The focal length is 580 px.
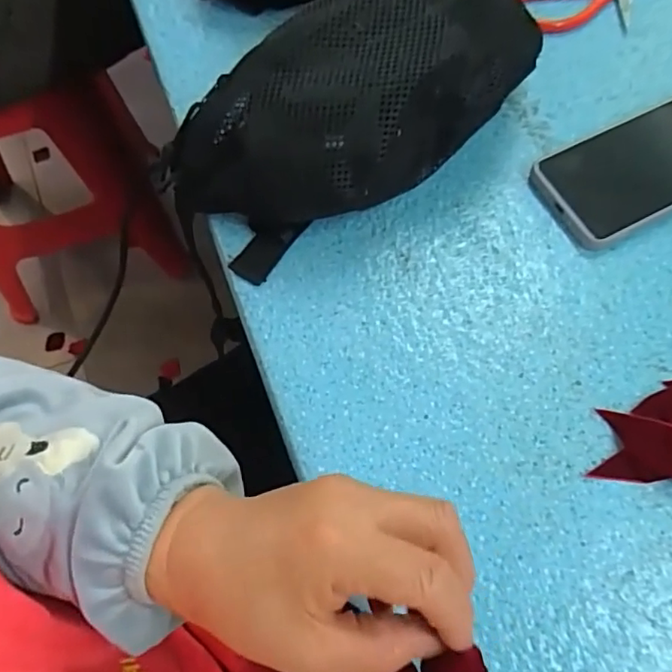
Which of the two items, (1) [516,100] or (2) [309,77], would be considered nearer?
(2) [309,77]

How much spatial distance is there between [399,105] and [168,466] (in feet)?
0.762

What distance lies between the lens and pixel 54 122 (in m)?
0.843

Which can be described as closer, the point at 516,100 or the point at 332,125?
the point at 332,125

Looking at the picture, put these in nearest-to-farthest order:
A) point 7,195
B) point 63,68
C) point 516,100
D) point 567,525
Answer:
point 567,525
point 516,100
point 63,68
point 7,195

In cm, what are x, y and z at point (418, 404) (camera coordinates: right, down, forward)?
(4.9, 4.1, 34.0)

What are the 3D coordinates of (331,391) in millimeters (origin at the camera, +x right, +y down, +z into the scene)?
(-3, 33, 345)

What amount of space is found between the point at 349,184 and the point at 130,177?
2.265ft

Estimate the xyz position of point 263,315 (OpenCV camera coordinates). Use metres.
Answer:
(-0.045, -0.012, 0.369)

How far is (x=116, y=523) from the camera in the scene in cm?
23.6

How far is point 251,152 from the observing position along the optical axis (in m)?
0.361

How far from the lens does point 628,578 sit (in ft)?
0.957

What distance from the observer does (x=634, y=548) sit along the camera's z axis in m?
0.299

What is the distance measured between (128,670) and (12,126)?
791mm

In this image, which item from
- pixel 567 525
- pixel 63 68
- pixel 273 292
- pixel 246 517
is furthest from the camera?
pixel 63 68

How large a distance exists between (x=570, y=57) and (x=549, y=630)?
0.410 m

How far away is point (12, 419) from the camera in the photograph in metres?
0.280

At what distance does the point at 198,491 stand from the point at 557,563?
0.190 metres

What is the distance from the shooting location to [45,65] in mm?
755

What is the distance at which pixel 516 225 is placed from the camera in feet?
1.281

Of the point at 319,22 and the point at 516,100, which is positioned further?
the point at 516,100

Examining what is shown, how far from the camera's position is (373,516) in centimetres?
21.5

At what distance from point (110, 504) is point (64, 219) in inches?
34.63
